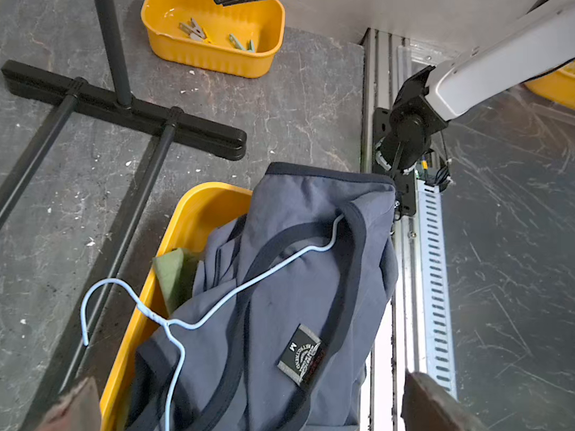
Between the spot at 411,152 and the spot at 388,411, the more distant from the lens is the spot at 411,152.
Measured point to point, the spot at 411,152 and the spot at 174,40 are 42 centimeters apart.
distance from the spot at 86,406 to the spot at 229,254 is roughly 28 centimeters
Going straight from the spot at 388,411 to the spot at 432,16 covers 70 centimeters.
